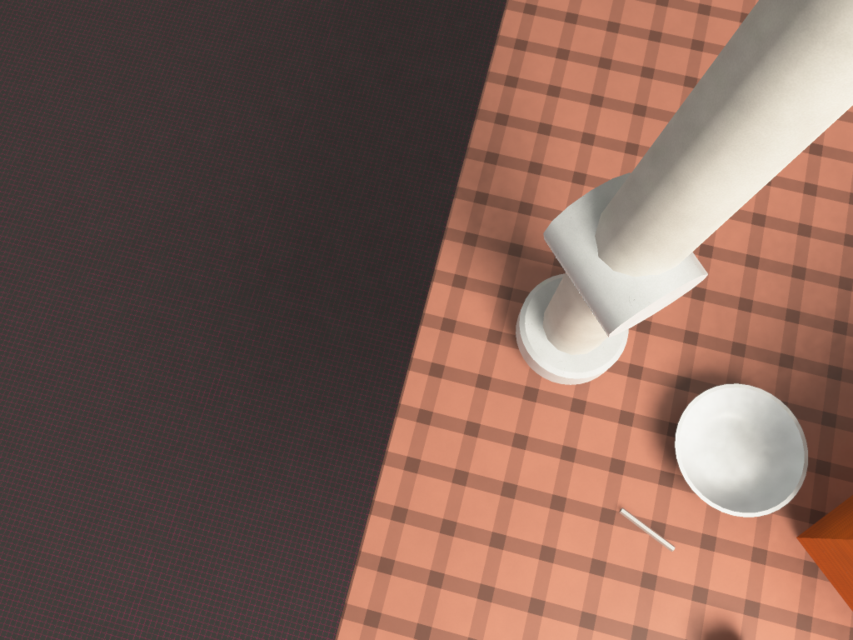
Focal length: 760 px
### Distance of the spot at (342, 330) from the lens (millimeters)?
1572

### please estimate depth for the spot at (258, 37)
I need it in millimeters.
1752

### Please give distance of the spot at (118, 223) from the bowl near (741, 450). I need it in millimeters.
1408

